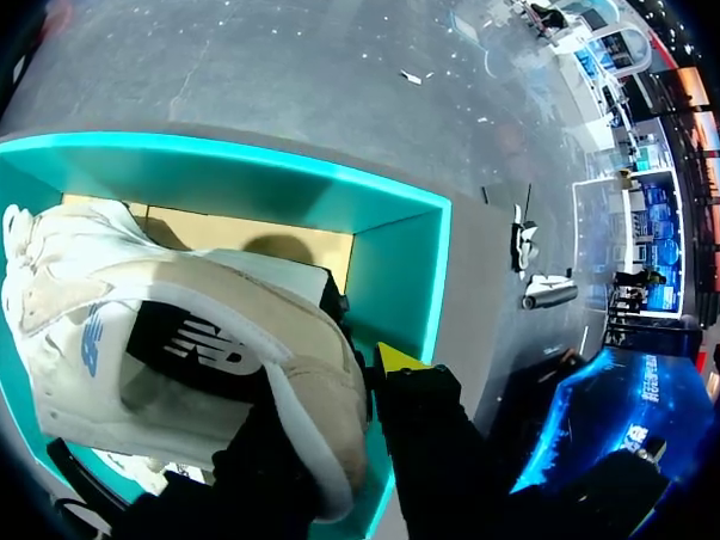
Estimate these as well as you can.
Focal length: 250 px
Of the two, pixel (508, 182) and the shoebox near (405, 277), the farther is pixel (508, 182).
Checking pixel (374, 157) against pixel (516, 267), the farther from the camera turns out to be pixel (516, 267).
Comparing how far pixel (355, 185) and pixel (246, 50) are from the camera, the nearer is pixel (355, 185).
